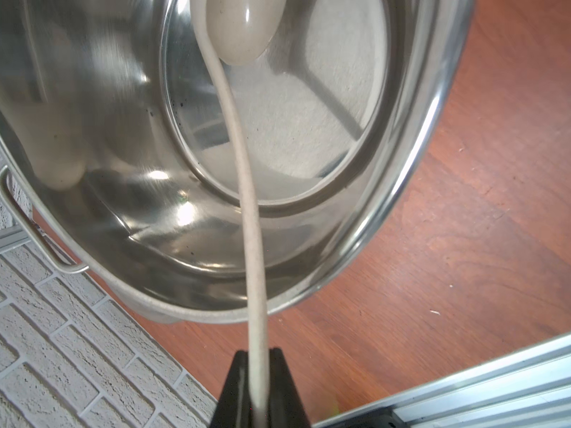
Question: The steel pot at <414, 148> — depth?
[a] 159 millimetres [b] 35 millimetres [c] 74 millimetres
Answer: c

Question: Point <164, 269> — depth?
[a] 363 millimetres [b] 185 millimetres [c] 94 millimetres
Answer: b

Question: Point <476, 126> — depth?
[a] 101 millimetres [b] 207 millimetres
Answer: b

Question: Point <378, 93> — depth?
[a] 74 millimetres [b] 212 millimetres [c] 125 millimetres
Answer: b

Question: Point <426, 222> — depth?
[a] 130 millimetres [b] 244 millimetres [c] 458 millimetres
Answer: b

Question: Point <16, 382> — depth?
[a] 802 millimetres [b] 375 millimetres [c] 1711 millimetres [d] 176 millimetres
Answer: b

Question: which one is more distant point <151, 113> or point <41, 403>
[a] point <151, 113> [b] point <41, 403>
Answer: b

